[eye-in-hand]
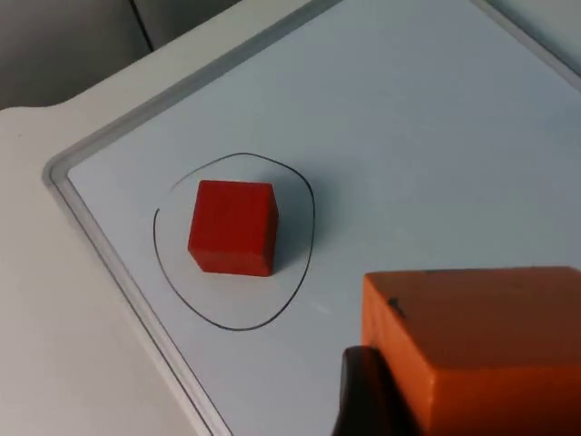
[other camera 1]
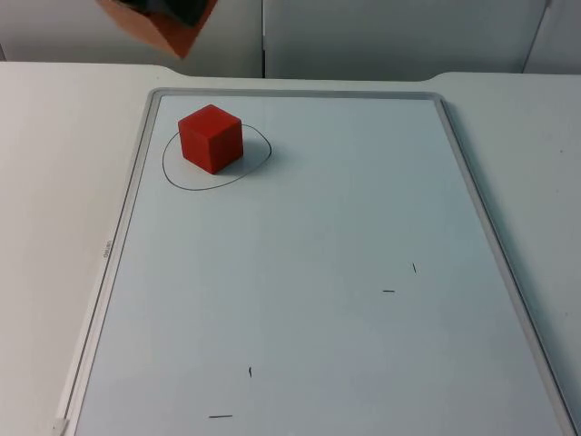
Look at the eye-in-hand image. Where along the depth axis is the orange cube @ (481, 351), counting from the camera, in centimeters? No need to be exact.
9 centimetres
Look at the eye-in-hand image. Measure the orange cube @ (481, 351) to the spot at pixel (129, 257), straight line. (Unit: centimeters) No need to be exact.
36 centimetres
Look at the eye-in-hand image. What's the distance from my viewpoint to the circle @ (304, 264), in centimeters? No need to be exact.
40 centimetres
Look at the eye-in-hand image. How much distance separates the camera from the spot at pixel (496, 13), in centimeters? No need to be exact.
48 centimetres
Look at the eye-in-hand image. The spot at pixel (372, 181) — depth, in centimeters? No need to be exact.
42 centimetres
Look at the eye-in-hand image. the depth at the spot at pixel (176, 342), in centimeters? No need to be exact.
39 centimetres
